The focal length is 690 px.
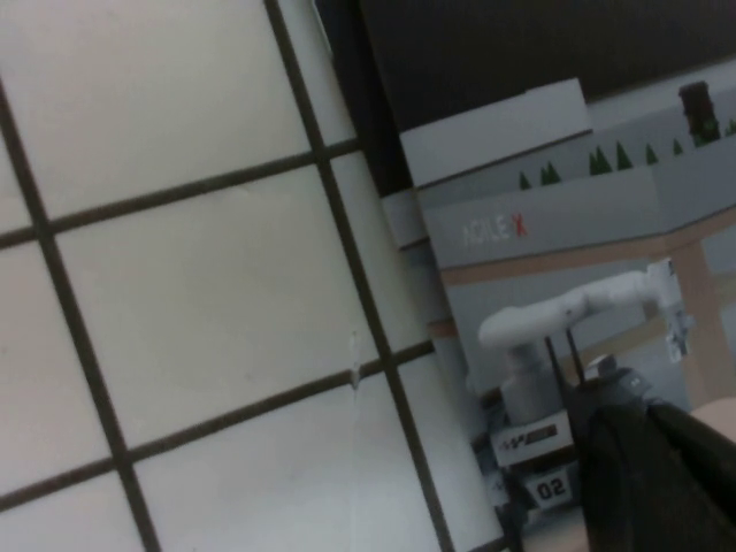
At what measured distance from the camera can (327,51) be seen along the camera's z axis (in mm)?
167

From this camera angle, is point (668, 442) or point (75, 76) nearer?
point (668, 442)

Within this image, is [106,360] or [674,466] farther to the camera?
[106,360]

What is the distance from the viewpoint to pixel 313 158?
6.57 inches

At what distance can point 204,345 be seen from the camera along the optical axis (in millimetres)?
158

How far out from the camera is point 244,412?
0.525 ft

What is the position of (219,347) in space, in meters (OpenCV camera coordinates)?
(-0.033, 0.014, 0.159)

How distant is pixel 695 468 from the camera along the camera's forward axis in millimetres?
91

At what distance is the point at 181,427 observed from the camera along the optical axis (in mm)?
156

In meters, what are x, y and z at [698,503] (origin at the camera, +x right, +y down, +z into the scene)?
(0.039, 0.026, 0.082)

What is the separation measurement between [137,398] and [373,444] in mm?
55

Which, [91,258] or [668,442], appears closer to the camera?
[668,442]

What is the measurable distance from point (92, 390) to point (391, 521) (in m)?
0.07

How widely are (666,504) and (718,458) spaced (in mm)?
16

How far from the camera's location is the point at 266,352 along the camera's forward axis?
0.529 feet

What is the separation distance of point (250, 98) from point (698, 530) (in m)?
0.13

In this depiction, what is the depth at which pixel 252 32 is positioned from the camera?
0.533 ft

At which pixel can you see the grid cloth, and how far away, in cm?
[174, 265], 15.6 cm
